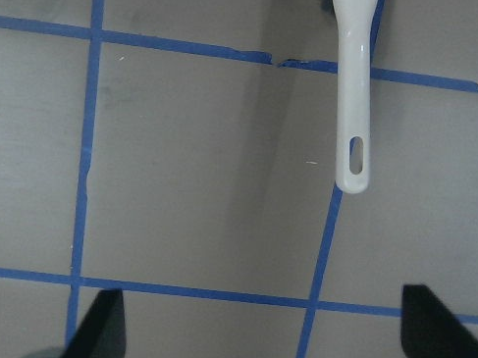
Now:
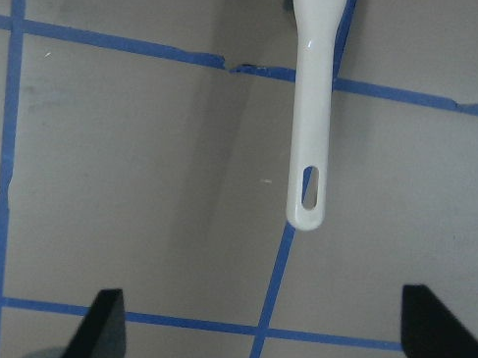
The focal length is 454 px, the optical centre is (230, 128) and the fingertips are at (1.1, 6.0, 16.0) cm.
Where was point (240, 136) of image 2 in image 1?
[288, 123]
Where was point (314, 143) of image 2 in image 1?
[358, 118]
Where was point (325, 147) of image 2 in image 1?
[367, 121]
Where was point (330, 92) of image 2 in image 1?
[369, 75]
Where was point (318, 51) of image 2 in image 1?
[357, 40]
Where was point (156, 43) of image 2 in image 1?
[213, 45]
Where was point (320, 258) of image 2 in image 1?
[363, 233]
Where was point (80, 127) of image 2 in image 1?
[149, 120]
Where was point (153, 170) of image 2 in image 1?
[211, 157]
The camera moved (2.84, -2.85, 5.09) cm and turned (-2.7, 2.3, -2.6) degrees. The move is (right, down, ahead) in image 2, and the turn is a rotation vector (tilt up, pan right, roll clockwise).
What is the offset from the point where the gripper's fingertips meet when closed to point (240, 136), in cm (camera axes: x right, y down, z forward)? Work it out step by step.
Match in image 1: (288, 123)
Lens distortion: small
Without the rotation = (288, 123) rotated by (2.7, -2.3, 2.6) degrees = (270, 104)
Shift in y = 104 − 136 = -32 px
Pixels from centre = 104 − 128 = -24 px
Depth = (focal length × move down − pixels from centre × move ahead) ÷ shift = (454 × (-2.85) − (-24) × 5.09) ÷ (-32) = (-1293.9 − (-122.16)) ÷ (-32) = -1171.74 ÷ (-32) = 36.6 cm
Right of the camera = (x − centre x) × depth ÷ focal length = (240 − 230) × 36.6 ÷ 454 = 0.8 cm
Down from the camera = (y − centre y) × depth ÷ focal length = (136 − 128) × 36.6 ÷ 454 = 0.6 cm
Offset = (right, down, depth) − fingertips = (0.8, 0.6, 36.6) − (1.1, 6.0, 16.0) = (-0.3, -5.4, 20.6) cm
Would closing now pinch that exact spot? no
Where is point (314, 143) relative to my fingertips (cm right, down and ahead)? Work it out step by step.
Match in image 1: (358, 118)
Lens distortion: small
Without the rotation = (358, 118) rotated by (2.7, -2.3, 2.6) degrees = (340, 102)
Shift in y = 102 − 143 = -41 px
Pixels from centre = 102 − 128 = -26 px
Depth = (focal length × move down − pixels from centre × move ahead) ÷ shift = (454 × (-2.85) − (-26) × 5.09) ÷ (-41) = (-1293.9 − (-132.34)) ÷ (-41) = -1161.56 ÷ (-41) = 28.3 cm
Right of the camera = (x − centre x) × depth ÷ focal length = (314 − 230) × 28.3 ÷ 454 = 5.2 cm
Down from the camera = (y − centre y) × depth ÷ focal length = (143 − 128) × 28.3 ÷ 454 = 0.9 cm
Offset = (right, down, depth) − fingertips = (5.2, 0.9, 28.3) − (1.1, 6.0, 16.0) = (4.1, -5.1, 12.3) cm
Would closing now pinch that exact spot? no
